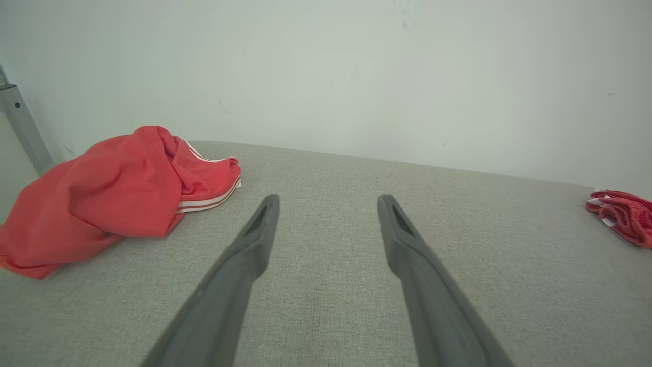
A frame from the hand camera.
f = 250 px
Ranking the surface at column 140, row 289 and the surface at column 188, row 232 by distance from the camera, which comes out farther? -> The surface at column 188, row 232.
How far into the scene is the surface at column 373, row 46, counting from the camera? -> 525 millimeters.
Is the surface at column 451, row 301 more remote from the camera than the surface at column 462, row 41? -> no
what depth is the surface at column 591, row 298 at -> Approximately 250 millimeters.
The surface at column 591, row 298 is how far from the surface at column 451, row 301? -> Just about 334 millimeters.
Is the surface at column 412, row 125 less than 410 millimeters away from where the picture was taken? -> no
